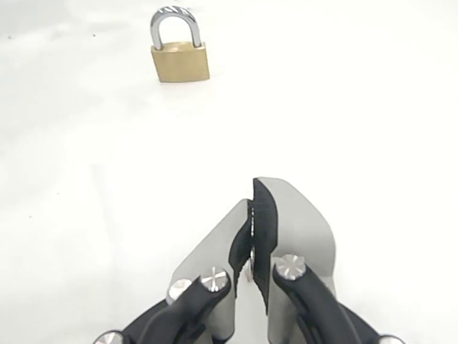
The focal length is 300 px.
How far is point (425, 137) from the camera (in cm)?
22.9
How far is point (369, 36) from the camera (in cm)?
28.6
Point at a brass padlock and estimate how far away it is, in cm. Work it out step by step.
Pixel: (178, 60)
Edge pixels: (173, 6), (182, 82)
Size in pixels = sqrt((182 - 173)^2 + (82 - 6)^2) = 77 px
Actual size ≈ 5.7 cm
Distance = focal length * actual size / size in pixels = 300 * 5.7 / 77 = 22.2 cm
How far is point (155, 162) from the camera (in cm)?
21.8
